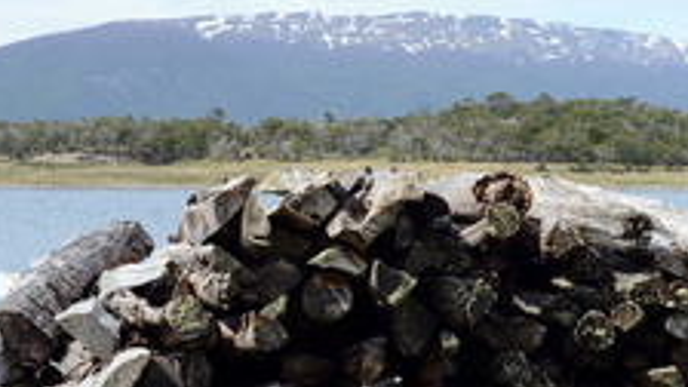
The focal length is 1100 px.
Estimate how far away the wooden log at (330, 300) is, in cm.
573.4
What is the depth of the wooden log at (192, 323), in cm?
555.1
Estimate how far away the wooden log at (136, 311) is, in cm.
574.8
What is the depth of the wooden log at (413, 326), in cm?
582.4
